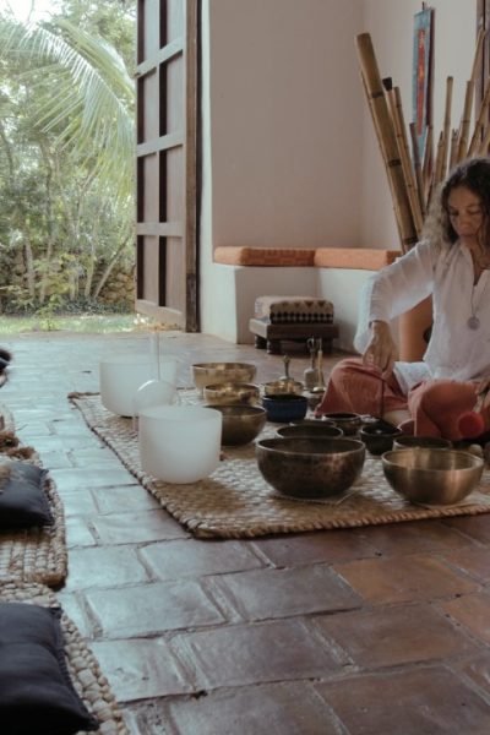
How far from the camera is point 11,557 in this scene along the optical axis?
1596mm

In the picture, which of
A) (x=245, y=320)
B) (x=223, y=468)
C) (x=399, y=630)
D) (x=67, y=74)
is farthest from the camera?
(x=67, y=74)

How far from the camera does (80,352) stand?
184 inches

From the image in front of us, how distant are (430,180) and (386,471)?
2173 millimetres

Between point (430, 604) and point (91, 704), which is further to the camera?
point (430, 604)

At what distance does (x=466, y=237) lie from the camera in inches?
101

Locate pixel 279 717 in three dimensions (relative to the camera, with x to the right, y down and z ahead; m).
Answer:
(0.04, 0.42, 1.13)

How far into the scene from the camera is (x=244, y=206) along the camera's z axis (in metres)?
5.61

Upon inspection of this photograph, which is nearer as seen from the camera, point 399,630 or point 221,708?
point 221,708

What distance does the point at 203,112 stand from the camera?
556 centimetres

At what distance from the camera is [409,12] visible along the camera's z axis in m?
5.12

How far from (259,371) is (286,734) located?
9.96 ft

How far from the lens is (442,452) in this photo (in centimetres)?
207

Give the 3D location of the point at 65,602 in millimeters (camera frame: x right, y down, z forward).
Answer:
(-284, 371, 1478)

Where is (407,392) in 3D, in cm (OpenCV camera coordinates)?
(49, 8, 280)

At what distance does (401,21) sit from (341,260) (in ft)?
4.59

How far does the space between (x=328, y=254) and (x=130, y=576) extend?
152 inches

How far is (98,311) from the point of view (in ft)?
31.7

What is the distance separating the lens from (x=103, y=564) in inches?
65.2

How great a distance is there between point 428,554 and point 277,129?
427 cm

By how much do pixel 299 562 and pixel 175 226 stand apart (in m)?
4.47

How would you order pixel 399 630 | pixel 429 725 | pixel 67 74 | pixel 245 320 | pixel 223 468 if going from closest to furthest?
pixel 429 725
pixel 399 630
pixel 223 468
pixel 245 320
pixel 67 74
